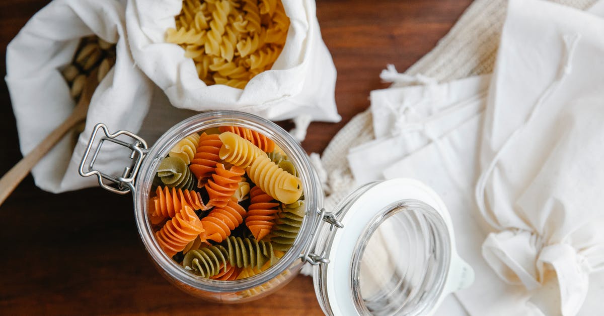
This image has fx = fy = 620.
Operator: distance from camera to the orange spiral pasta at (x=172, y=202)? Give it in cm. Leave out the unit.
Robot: 34.6
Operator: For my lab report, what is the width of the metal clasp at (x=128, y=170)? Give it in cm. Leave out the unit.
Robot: 3.9
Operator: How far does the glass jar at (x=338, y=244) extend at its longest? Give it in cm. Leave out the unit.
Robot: 24.1
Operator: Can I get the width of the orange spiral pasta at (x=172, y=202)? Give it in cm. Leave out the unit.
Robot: 1.5
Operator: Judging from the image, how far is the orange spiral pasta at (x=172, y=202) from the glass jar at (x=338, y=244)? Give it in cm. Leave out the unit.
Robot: 9.8
